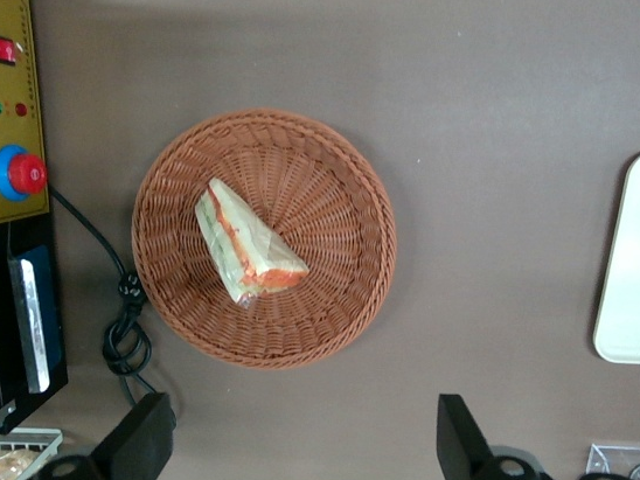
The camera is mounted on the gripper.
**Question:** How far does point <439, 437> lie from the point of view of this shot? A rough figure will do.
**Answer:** 6in

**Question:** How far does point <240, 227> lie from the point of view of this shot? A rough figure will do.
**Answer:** 18in

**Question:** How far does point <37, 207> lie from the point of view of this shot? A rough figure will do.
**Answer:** 21in

